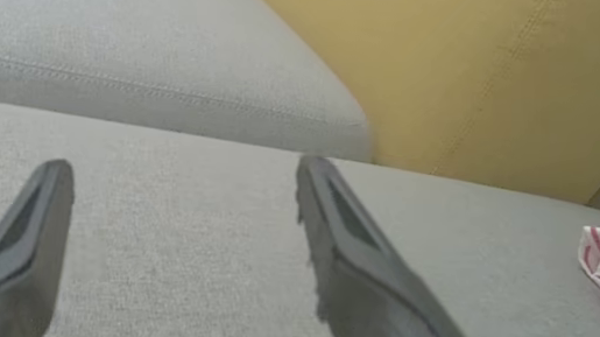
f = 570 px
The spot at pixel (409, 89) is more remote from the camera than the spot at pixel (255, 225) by 42 cm.
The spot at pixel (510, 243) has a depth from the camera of 48 cm.
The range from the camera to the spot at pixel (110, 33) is 58 cm.
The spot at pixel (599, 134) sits 79 cm from the camera.
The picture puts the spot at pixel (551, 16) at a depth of 66 cm.
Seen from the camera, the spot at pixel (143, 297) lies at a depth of 26 cm.
